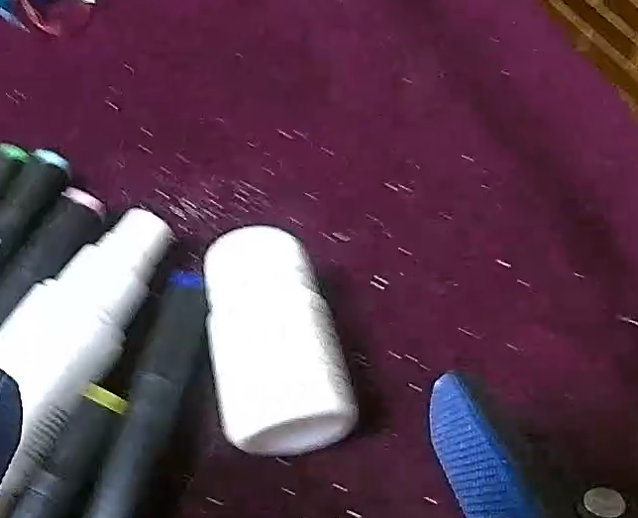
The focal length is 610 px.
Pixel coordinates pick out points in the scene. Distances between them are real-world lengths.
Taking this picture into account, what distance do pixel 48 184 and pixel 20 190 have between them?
0.011 meters

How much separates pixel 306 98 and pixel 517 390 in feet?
0.480

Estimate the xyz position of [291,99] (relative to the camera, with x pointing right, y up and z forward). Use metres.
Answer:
(-0.011, 0.067, 0.252)

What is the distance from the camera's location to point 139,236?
0.621 ft

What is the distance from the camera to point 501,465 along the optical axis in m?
0.083

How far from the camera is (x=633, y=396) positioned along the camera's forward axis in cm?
17.8

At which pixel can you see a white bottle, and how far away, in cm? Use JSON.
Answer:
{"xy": [281, 345], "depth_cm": 16.0}

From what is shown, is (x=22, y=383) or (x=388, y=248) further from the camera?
(x=388, y=248)

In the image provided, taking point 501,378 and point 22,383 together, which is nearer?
point 22,383

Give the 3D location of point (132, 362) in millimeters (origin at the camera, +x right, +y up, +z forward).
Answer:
(-55, -32, 174)

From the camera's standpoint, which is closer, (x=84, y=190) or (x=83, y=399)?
(x=83, y=399)

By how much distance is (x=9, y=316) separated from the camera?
0.171 meters

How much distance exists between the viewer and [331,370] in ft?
0.519

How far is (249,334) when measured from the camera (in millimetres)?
163

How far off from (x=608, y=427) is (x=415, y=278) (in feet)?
0.270

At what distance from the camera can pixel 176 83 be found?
25.8cm

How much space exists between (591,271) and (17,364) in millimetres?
190

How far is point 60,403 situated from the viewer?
15.5 cm
